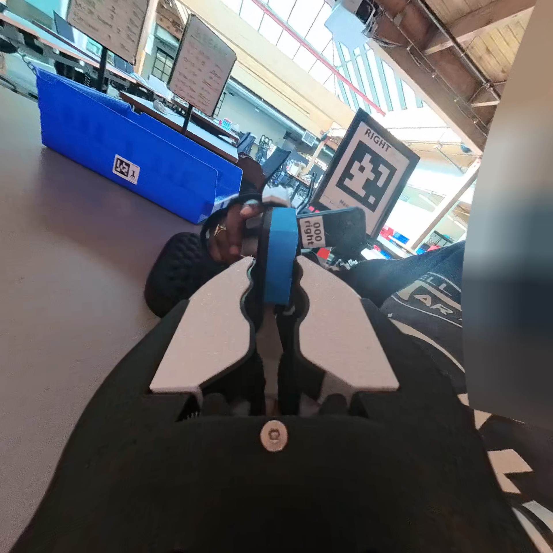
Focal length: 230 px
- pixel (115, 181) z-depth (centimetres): 38.7
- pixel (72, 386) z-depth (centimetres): 13.4
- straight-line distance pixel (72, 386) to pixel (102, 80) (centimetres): 160.2
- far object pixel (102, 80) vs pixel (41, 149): pixel (102, 80)
